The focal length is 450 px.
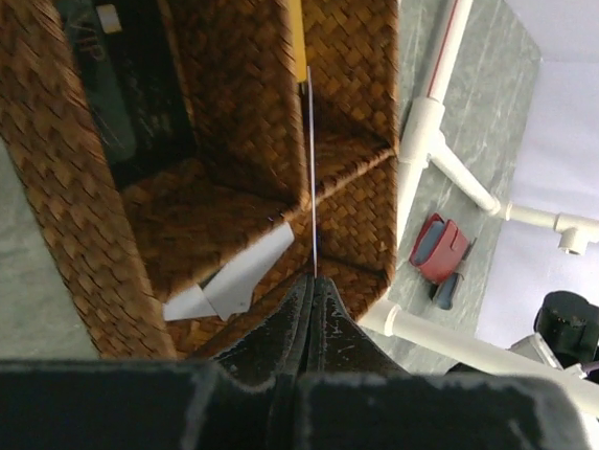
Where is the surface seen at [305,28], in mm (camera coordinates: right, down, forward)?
(5, -129, 298)

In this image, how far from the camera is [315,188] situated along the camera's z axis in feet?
0.78

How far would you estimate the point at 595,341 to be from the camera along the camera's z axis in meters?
0.49

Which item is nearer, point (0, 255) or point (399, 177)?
point (0, 255)

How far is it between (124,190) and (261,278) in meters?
0.13

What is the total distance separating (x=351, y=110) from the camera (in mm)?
302

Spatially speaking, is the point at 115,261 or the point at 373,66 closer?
the point at 115,261

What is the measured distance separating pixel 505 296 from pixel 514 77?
48.4 cm

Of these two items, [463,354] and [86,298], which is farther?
[463,354]

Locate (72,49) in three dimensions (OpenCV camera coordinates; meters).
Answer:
(-0.097, -0.075, 0.203)

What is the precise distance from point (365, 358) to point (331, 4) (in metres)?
0.25

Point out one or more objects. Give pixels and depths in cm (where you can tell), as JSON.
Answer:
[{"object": "dark card", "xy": [124, 87], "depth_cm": 22.4}, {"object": "orange-yellow card", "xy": [294, 30]}]

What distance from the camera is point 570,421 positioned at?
0.099 feet

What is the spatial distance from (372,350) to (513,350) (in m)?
0.47

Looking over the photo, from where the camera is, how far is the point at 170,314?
10.86 inches

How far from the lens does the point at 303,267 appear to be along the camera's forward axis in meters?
0.38

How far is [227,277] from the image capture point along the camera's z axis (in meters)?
0.31

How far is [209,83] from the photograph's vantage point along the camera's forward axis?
0.24 metres
